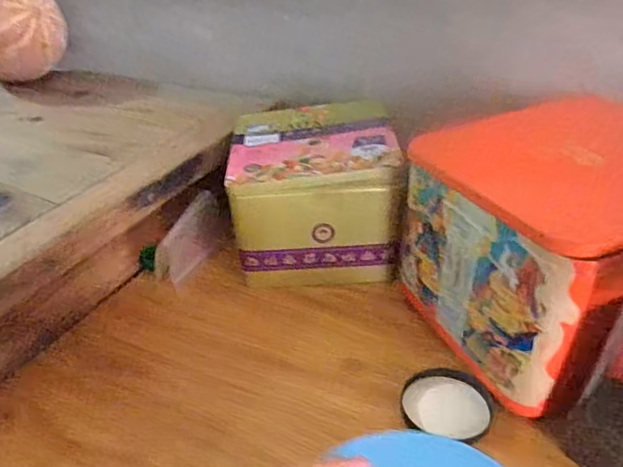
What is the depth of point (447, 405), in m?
0.483
